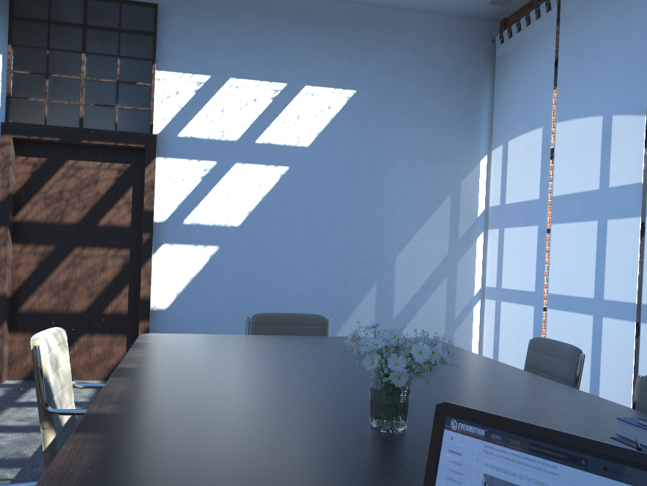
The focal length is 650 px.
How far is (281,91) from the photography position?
6753mm

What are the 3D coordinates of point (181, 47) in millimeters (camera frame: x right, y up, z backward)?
(-1410, 1940, -6568)

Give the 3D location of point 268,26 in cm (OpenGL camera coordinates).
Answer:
(-56, 221, -674)

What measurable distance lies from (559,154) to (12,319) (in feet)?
17.5

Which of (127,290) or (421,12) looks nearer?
(127,290)

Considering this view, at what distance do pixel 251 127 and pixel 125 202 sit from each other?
1.47m

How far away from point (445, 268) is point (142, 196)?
3.26 meters

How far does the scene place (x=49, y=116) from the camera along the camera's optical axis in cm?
628

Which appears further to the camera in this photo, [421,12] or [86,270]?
[421,12]

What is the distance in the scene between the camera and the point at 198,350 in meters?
3.20

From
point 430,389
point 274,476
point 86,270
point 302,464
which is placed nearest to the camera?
point 274,476

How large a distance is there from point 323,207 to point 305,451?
5304 mm

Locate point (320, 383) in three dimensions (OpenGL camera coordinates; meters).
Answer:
(-0.01, -0.54, -2.48)

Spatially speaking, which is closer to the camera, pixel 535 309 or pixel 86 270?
pixel 535 309

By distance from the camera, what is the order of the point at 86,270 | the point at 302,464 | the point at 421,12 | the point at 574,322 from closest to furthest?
the point at 302,464, the point at 574,322, the point at 86,270, the point at 421,12

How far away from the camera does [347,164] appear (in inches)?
271

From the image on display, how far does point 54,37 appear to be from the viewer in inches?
248

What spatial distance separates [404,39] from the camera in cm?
702

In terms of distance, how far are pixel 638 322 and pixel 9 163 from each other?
5785 mm

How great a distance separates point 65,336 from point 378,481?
83.6 inches

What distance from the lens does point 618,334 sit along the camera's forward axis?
4779mm

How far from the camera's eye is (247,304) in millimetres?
6648

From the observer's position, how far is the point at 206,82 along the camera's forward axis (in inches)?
260
